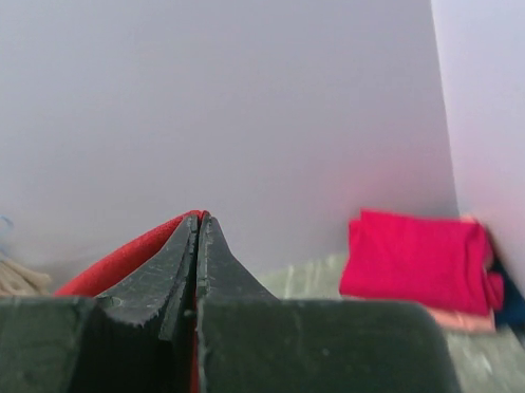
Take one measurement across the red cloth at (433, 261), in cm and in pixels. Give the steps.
Physical span ≈ 22.6 cm
Opposite edges: (350, 249), (486, 270)
Span in the image = √((486 − 350)² + (270 − 249)²) = 138 px
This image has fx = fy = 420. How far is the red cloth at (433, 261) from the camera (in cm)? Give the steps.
Distance = focal length × physical span / span in the image = 420 × 22.6 / 138 = 68.8 cm
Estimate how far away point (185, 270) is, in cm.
9.5
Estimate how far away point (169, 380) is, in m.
0.063
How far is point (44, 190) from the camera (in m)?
0.857
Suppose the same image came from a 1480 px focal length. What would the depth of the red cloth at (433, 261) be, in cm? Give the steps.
Distance = focal length × physical span / span in the image = 1480 × 22.6 / 138 = 242.4 cm
